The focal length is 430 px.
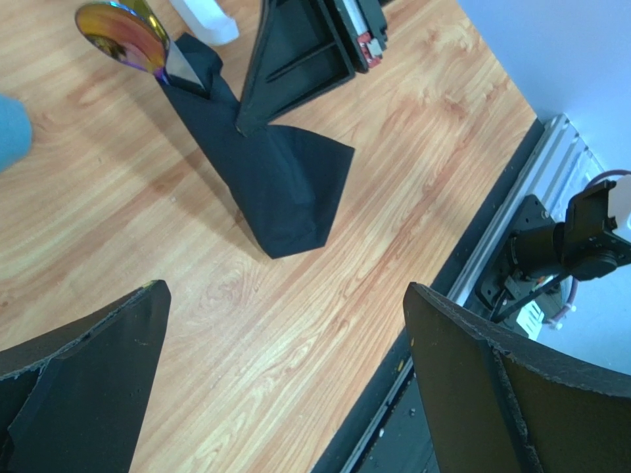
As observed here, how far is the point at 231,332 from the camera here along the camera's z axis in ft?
1.17

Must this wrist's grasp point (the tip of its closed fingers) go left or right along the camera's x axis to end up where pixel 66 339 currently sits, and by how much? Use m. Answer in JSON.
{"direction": "left", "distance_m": 0.043}

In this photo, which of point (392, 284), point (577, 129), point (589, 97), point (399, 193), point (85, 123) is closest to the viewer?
point (85, 123)

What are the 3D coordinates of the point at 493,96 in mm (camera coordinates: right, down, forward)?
(259, -206, 643)

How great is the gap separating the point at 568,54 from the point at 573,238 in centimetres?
34.8

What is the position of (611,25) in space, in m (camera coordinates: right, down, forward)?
(0.407, -0.292, 0.615)

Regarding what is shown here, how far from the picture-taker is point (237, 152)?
294 mm

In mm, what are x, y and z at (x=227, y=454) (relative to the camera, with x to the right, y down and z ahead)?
(-71, 174, 333)

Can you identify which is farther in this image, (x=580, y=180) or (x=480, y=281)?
(x=580, y=180)

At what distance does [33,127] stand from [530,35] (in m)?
0.68

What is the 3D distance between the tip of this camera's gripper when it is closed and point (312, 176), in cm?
18.3

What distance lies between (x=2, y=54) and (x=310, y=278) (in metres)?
0.31

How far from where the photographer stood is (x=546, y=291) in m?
0.58

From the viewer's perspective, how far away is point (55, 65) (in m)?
0.33

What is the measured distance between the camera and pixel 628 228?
426 millimetres

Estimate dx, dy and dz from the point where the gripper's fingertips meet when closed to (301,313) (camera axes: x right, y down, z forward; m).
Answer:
(-0.003, 0.051, 0.247)

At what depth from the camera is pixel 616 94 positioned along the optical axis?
67.7 centimetres

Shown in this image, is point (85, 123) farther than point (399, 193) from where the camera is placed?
No

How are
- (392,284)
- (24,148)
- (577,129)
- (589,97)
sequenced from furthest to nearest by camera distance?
(577,129) > (589,97) > (392,284) > (24,148)

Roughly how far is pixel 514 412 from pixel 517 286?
518 mm

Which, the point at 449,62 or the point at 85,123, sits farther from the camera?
the point at 449,62

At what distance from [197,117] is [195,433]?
23.7cm

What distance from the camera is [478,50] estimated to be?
65.1 cm

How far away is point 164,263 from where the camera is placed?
0.34 metres

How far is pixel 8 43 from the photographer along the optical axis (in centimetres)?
31.3

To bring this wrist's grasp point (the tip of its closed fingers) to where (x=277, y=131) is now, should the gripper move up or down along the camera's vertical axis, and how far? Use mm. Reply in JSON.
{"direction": "up", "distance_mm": 93}

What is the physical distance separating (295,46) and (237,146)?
75 mm
